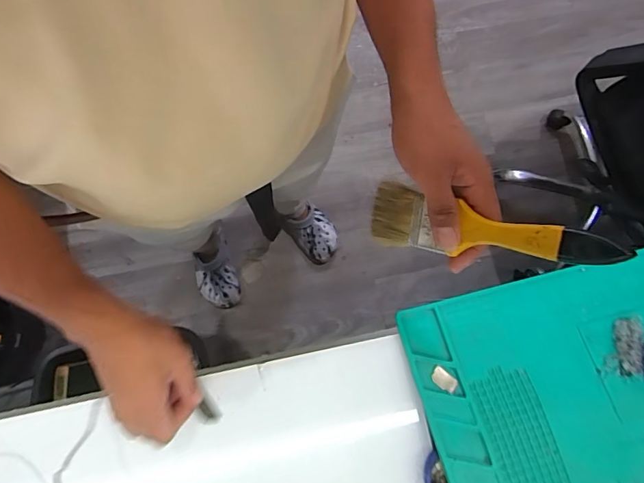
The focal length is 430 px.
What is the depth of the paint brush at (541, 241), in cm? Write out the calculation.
Opposite edges: (374, 196), (628, 260)
Actual size across the line of sight ≈ 21.0 cm
Size in the image = sqrt((628 - 374)^2 + (260 - 196)^2) = 262 px
Depth = focal length * actual size / size in the image = 430 * 21.0 / 262 = 34.5 cm
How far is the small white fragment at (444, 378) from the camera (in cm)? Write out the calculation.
Opposite edges: (432, 370), (456, 390)
Actual size across the line of sight ≈ 3.3 cm
Size in the image = sqrt((456 - 432)^2 + (390 - 370)^2) = 31 px
Depth = focal length * actual size / size in the image = 430 * 3.3 / 31 = 45.8 cm
